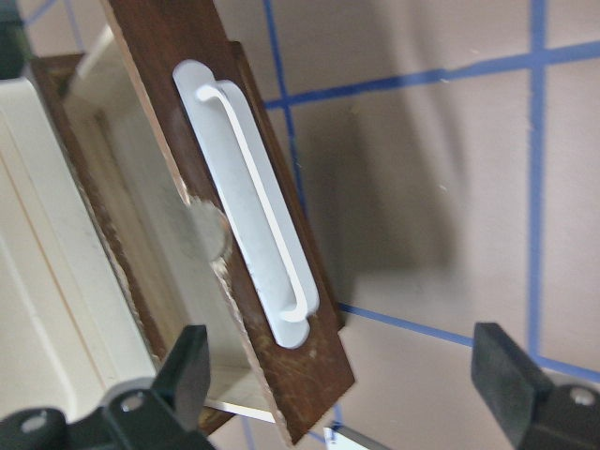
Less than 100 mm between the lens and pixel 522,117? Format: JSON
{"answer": false}

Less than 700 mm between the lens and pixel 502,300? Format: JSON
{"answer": true}

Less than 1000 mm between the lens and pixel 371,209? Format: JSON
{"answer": true}

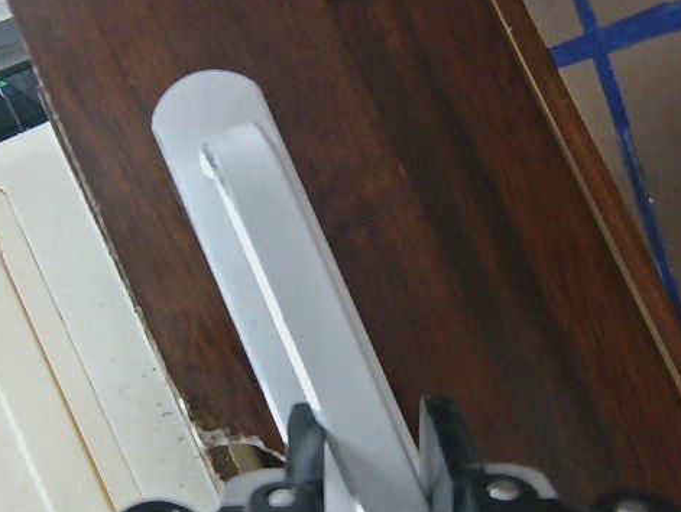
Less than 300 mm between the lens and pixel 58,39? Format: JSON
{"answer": true}

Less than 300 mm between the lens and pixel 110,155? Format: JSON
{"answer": true}

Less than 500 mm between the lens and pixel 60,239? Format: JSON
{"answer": true}

